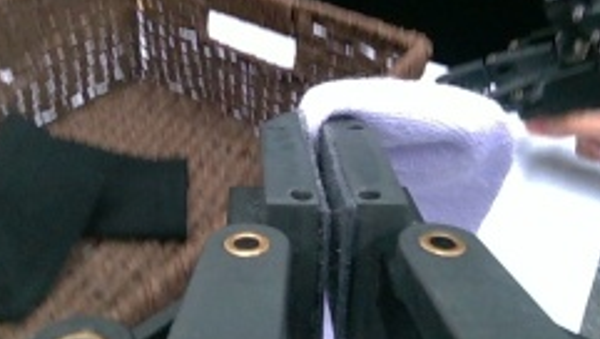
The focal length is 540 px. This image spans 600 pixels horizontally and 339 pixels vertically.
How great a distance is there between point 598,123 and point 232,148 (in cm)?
26.0

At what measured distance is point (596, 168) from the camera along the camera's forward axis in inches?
18.16

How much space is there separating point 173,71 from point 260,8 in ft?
0.393

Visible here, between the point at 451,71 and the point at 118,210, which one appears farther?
the point at 451,71

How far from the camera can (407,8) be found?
1.325 metres

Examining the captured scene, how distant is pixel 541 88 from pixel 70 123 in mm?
347

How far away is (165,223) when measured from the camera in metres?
0.336

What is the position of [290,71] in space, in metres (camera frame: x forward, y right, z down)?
(0.388, -0.008, -0.071)

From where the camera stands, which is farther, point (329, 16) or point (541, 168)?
point (541, 168)

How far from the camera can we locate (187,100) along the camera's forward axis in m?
0.455

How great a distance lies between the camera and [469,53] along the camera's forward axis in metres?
1.280

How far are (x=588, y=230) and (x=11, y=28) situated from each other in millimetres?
430

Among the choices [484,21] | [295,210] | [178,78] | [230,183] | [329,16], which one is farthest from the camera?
[484,21]

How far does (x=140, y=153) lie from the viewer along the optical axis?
0.399 m

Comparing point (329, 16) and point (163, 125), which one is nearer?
point (329, 16)

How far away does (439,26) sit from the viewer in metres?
1.301

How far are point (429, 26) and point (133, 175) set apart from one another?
1105mm

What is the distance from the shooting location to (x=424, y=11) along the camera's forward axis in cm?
130.2

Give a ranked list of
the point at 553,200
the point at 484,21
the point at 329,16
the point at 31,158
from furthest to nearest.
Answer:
the point at 484,21
the point at 553,200
the point at 329,16
the point at 31,158

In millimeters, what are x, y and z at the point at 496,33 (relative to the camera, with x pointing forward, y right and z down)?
(1223, 436, -304)

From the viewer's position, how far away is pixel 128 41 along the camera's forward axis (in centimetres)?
45.1

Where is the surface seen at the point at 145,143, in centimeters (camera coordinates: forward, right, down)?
(40.8, -11.9, -2.0)

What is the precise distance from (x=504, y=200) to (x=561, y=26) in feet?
0.425
